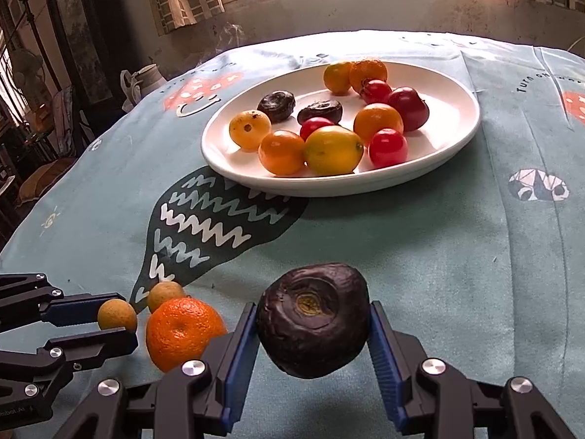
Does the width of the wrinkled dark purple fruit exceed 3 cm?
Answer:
yes
